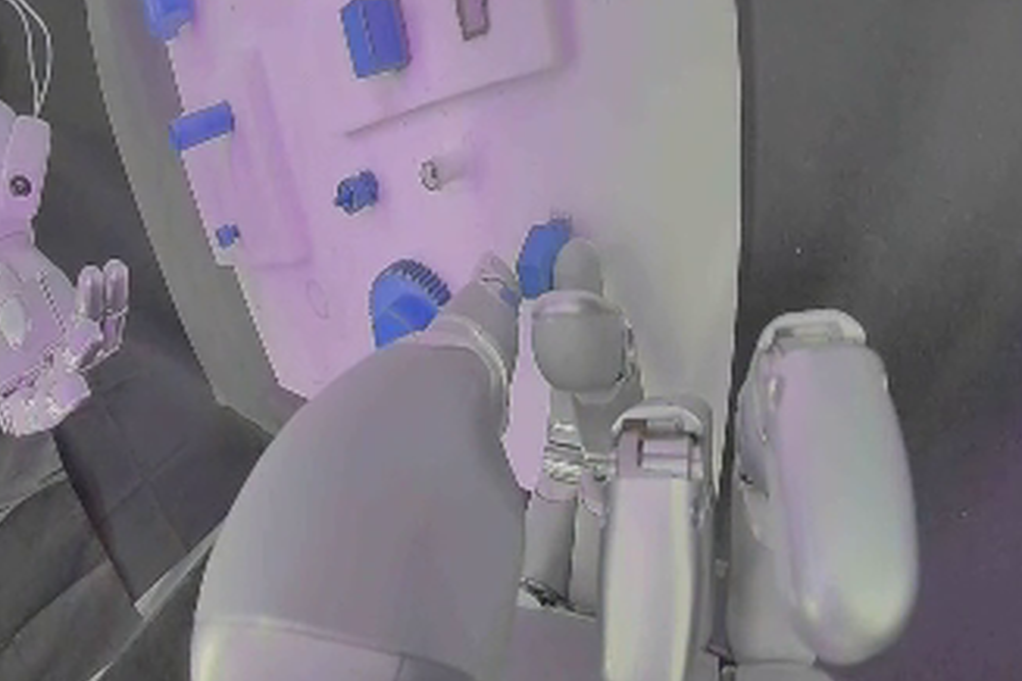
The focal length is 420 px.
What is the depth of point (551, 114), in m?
0.130
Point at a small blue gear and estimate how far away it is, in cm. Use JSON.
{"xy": [407, 295], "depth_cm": 19.7}
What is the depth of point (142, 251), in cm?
85.2
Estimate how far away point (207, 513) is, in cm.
106.9
